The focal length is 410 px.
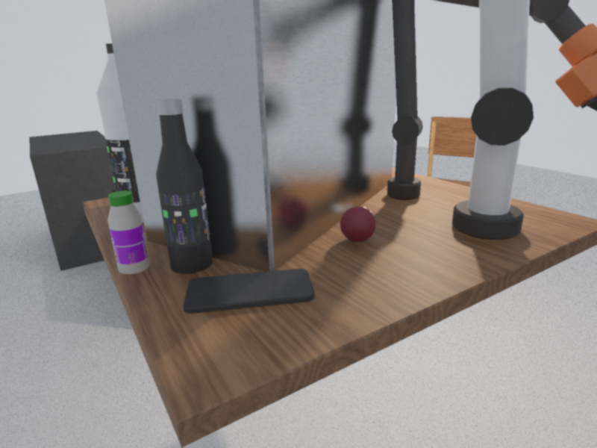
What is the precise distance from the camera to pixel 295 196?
58.5 cm

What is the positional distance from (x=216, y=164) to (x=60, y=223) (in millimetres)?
2374

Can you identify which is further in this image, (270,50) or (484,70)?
(484,70)

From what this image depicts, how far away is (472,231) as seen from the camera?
25.65 inches

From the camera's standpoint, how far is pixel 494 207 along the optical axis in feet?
2.111

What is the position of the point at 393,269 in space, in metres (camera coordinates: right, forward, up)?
(0.131, 0.560, -0.063)

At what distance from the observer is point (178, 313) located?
1.561ft

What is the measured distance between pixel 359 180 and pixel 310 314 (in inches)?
15.37

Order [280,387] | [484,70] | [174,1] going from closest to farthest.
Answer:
[280,387] < [174,1] < [484,70]

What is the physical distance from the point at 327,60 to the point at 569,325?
192.5 centimetres

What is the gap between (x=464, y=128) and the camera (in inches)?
96.76

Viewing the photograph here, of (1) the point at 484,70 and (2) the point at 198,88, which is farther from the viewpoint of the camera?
(1) the point at 484,70

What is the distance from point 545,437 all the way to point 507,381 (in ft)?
0.828

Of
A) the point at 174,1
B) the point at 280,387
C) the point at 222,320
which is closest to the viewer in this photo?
the point at 280,387

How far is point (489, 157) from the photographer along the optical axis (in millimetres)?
622

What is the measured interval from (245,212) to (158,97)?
20.1cm

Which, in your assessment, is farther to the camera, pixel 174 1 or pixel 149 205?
pixel 149 205

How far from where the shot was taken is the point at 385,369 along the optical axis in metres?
1.663

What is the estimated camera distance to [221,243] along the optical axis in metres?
0.593

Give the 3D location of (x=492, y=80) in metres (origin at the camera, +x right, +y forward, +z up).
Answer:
(0.281, 0.588, 0.208)

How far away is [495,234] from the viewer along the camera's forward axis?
636mm

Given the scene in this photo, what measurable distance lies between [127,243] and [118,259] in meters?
0.032

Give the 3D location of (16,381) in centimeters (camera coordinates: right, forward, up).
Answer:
(-115.0, 165.8, -64.5)
